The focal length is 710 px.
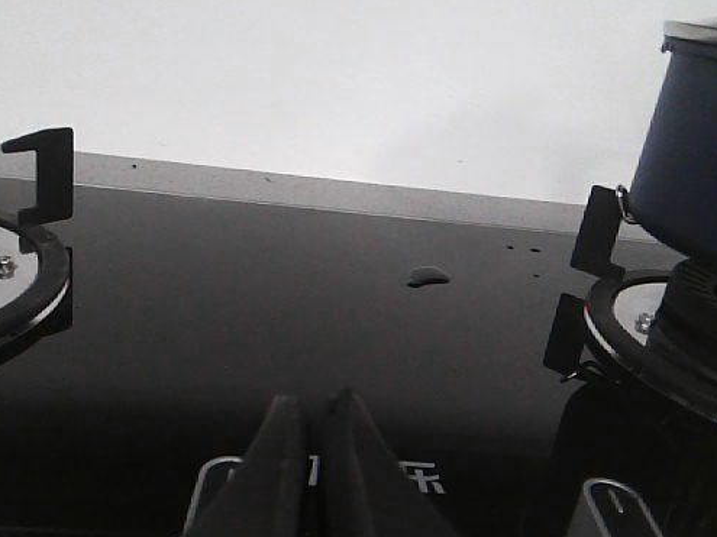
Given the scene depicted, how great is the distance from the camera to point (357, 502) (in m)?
0.08

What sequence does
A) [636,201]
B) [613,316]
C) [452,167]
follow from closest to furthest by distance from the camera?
[636,201] < [613,316] < [452,167]

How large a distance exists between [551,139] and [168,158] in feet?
1.00

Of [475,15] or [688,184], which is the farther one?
[475,15]

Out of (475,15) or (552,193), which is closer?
(475,15)

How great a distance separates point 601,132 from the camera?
1.922ft

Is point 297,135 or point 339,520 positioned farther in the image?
point 297,135

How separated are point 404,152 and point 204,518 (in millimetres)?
508

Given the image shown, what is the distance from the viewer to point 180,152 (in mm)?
540

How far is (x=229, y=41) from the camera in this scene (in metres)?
0.51

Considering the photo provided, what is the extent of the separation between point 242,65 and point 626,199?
288mm

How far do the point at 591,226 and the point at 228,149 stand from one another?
278 millimetres

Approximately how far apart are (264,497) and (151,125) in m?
0.49

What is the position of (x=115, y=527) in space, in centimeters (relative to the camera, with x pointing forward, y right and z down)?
(20.6, -7.0, 7.4)

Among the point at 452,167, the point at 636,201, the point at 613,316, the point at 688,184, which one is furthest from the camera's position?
the point at 452,167

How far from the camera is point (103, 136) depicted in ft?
1.73

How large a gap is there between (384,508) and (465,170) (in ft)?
1.70

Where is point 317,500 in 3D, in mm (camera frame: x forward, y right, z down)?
(114, -6, 36)

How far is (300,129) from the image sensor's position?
54.7 cm

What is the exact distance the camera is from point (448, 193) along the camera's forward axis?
1.896ft

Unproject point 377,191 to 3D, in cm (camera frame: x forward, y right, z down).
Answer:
(55.4, 1.5, -6.0)

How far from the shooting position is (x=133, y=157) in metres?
0.54

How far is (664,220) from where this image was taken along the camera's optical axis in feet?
1.04
